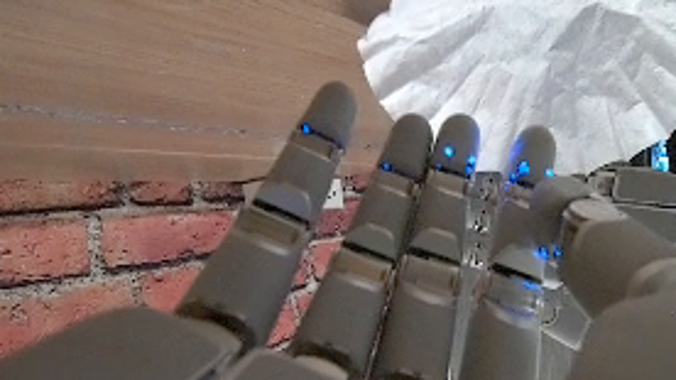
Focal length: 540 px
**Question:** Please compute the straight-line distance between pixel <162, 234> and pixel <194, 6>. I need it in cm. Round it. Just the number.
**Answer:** 54

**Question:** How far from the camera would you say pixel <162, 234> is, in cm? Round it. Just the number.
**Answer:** 75

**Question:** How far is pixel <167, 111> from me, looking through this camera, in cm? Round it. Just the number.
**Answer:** 41

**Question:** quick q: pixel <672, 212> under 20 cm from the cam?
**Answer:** no

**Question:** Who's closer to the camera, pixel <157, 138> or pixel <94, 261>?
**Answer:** pixel <157, 138>

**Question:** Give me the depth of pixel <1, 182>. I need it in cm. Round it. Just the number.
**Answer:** 61

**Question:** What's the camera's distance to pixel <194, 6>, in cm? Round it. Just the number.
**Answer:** 25

